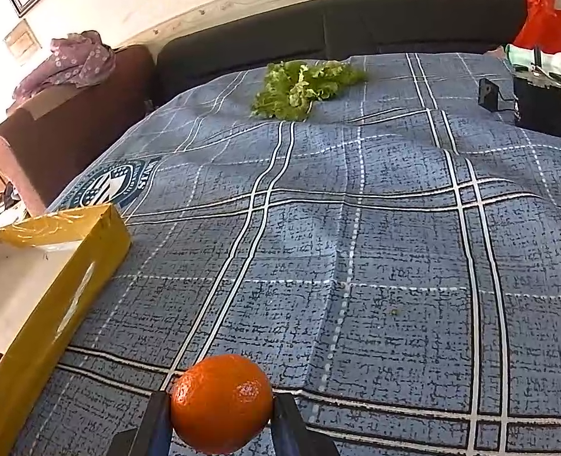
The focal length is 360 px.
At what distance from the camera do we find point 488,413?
121mm

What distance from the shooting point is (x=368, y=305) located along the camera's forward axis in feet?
0.611

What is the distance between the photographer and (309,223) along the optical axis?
0.249 m

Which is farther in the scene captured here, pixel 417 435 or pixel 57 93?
pixel 57 93

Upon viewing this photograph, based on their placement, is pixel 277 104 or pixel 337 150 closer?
pixel 337 150

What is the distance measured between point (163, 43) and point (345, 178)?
1852mm

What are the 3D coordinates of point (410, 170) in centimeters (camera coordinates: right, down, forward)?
(10.0, -4.8, 26.6)

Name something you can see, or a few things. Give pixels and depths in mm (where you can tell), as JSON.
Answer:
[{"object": "blue plaid bedspread", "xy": [400, 267], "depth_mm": 200}, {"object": "red plastic bag", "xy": [556, 20]}, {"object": "brown armchair", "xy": [64, 125], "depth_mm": 1263}, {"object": "small black box", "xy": [539, 105]}]

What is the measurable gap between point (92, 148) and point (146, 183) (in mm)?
1240

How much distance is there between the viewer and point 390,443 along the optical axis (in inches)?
4.86

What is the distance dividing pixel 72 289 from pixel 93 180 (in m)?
0.278

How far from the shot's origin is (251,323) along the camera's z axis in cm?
19.5

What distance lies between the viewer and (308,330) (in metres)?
0.178

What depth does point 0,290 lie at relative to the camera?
0.981ft

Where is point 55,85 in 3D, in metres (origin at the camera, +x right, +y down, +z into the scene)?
(-0.899, -0.668, 1.246)

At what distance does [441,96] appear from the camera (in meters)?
0.394

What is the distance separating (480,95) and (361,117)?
14.2cm

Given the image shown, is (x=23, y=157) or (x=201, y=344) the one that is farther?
(x=23, y=157)
